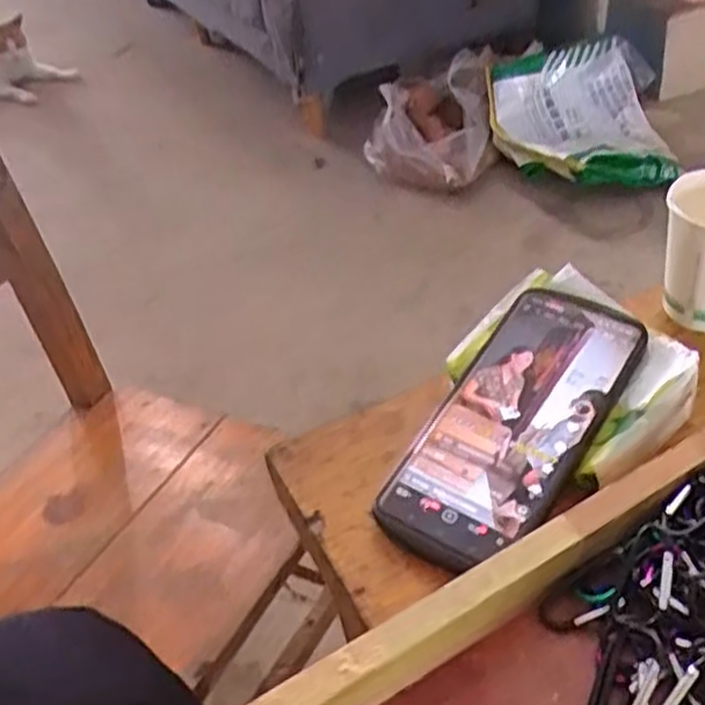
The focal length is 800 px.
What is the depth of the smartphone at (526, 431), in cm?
41.1
